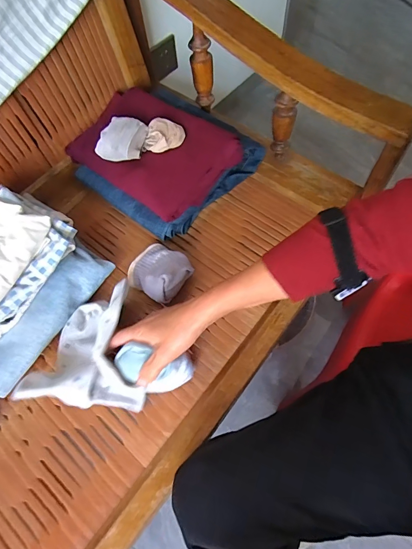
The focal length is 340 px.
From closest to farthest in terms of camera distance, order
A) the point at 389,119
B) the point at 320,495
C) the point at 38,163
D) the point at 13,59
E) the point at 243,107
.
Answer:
the point at 320,495 < the point at 389,119 < the point at 13,59 < the point at 38,163 < the point at 243,107

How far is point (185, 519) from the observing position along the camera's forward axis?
377mm

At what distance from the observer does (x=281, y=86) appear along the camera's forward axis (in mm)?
492

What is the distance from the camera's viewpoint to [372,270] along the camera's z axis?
342 mm

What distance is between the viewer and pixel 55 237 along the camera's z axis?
0.50 meters

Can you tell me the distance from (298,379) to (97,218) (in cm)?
59.5

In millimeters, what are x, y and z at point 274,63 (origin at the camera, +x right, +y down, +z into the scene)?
(98, -301, 478)

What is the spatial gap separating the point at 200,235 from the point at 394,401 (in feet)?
1.21

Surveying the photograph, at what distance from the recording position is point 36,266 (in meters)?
0.49

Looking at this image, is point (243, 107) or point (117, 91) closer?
point (117, 91)

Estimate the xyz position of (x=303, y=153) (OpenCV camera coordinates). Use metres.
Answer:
(0.333, -0.418, 1.156)

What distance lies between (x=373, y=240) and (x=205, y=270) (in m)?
0.29

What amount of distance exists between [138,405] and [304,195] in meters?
0.44

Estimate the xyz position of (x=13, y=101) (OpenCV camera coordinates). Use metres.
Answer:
(-0.297, -0.268, 0.531)

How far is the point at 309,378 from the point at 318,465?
49.5 centimetres

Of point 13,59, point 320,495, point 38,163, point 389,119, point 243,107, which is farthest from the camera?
point 243,107

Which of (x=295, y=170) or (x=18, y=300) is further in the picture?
(x=295, y=170)

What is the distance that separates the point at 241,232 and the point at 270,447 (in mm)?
334

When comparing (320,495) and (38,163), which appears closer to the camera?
(320,495)

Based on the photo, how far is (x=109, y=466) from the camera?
1.473ft

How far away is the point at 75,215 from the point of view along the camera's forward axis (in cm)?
62.6

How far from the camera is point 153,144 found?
565mm

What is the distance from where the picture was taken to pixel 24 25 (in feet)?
1.61
